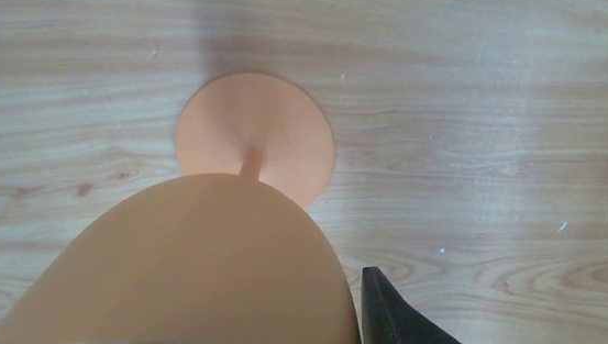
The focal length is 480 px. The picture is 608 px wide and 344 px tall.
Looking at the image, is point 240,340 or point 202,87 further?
point 202,87

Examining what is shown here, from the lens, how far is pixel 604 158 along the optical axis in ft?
0.723

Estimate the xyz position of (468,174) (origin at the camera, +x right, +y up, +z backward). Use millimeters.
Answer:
(81, -1, -228)

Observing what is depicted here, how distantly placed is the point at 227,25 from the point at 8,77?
0.100 m

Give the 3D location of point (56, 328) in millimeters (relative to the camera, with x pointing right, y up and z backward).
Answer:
(-35, -22, -69)

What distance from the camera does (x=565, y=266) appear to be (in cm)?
24.9

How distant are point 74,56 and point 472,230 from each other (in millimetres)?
204

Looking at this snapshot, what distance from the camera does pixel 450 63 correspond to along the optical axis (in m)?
0.206

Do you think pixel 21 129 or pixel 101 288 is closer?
pixel 101 288

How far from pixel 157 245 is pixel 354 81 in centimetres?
14.3

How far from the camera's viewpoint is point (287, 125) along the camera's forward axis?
222 mm

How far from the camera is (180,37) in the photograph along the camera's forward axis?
0.208m

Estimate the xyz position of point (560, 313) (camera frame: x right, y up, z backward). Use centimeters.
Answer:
(15.1, -8.4, -26.3)

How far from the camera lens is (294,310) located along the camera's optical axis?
0.274ft

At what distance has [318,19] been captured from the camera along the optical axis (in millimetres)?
201

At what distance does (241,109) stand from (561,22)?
14.3 centimetres

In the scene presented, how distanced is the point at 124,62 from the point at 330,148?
0.097 m

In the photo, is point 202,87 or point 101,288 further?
point 202,87

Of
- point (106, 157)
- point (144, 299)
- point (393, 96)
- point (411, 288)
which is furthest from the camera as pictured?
point (411, 288)

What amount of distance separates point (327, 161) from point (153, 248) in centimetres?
14.8

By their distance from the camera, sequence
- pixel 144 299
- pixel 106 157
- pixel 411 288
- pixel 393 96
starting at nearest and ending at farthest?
pixel 144 299 → pixel 393 96 → pixel 106 157 → pixel 411 288

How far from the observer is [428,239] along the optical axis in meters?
0.245

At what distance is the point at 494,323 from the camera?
0.268 m
